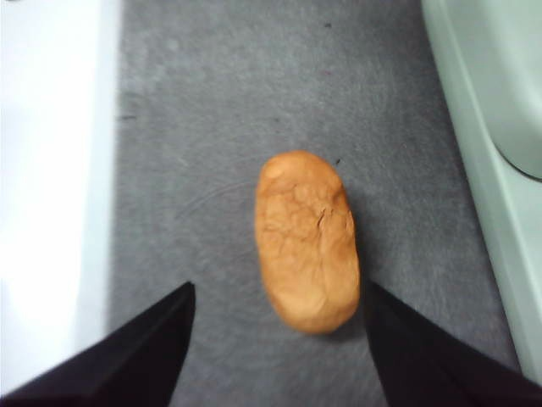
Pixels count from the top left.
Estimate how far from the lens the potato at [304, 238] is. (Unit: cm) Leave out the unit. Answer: 18.2
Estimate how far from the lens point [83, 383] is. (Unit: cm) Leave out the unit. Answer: 7.0
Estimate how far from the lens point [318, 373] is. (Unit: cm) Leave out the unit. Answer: 20.4
